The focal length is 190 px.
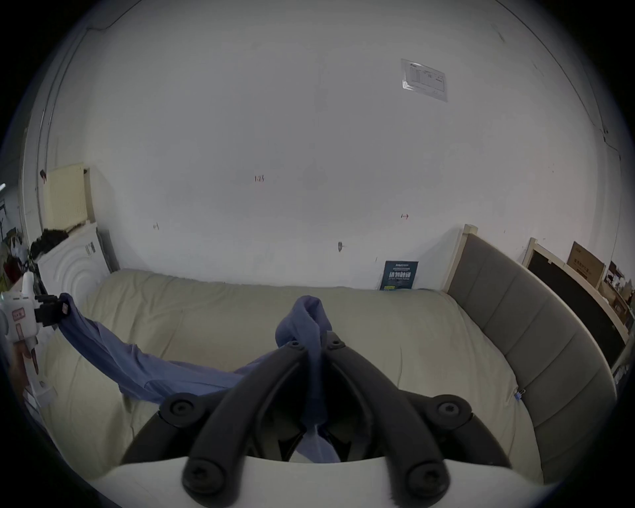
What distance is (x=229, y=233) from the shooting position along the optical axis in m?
0.78

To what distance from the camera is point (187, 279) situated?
81.9 cm

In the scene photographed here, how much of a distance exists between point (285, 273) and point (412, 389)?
68.9cm

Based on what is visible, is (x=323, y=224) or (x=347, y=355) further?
(x=323, y=224)

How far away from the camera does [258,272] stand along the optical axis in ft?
2.83

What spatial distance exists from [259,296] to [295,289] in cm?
16.3

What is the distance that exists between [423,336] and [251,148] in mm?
944

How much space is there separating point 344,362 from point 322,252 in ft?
2.44

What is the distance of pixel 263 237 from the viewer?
0.79m

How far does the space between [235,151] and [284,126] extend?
21.9 cm

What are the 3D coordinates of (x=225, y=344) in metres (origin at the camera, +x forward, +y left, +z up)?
(0.503, 0.292, -0.286)

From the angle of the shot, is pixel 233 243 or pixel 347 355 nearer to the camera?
pixel 347 355

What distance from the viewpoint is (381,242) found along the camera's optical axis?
31.35 inches

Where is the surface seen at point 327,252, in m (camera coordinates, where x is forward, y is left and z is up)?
(0.818, -0.045, 0.008)

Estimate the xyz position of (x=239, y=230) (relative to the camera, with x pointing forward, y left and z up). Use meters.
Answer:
(0.779, 0.344, 0.104)

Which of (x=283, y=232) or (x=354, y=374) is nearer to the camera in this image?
(x=354, y=374)

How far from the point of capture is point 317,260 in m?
0.84

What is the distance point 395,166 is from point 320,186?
0.32m

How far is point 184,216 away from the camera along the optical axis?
748mm

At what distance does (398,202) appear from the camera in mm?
719

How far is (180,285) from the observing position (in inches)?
29.87
